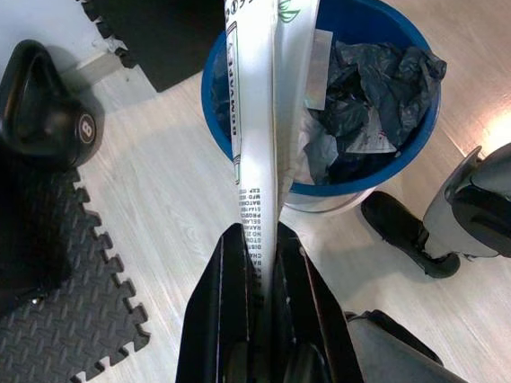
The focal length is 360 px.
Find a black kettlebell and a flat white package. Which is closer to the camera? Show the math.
Black kettlebell: pixel (39, 105), depth ≈ 67.3 cm
Flat white package: pixel (263, 91), depth ≈ 8.0 cm
Comparison: 8.0 < 67.3
Closer to the camera: flat white package
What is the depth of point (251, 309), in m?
0.073
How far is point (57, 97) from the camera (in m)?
0.710
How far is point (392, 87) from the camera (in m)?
0.478
